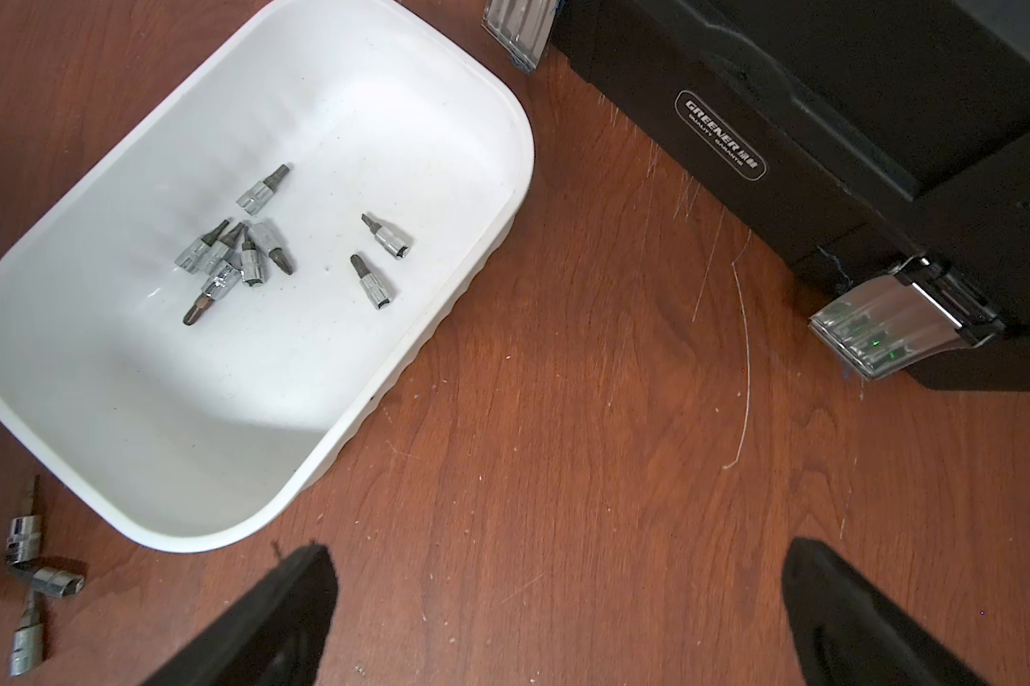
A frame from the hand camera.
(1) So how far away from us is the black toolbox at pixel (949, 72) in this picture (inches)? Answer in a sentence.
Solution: Looking through the camera, the black toolbox at pixel (949, 72) is about 6.0 in away.
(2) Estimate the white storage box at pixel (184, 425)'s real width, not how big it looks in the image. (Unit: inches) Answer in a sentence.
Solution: The real-world width of the white storage box at pixel (184, 425) is close to 6.7 in.
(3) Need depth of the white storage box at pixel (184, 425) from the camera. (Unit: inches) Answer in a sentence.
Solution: The camera's distance to the white storage box at pixel (184, 425) comes out to 10.0 in.
